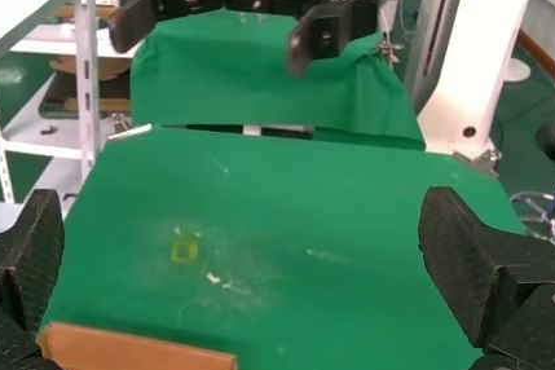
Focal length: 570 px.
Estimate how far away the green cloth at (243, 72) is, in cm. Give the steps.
Physical span ≈ 63.9 cm
Edge pixels: (133, 62), (403, 87)
Apparent span = sqrt((403 - 133)^2 + (87 - 62)^2) = 271 px
Depth = focal length * physical span / apparent span = 570 * 63.9 / 271 = 134.4 cm
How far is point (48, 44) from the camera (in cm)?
150.3
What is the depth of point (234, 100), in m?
1.38
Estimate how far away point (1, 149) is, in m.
1.69
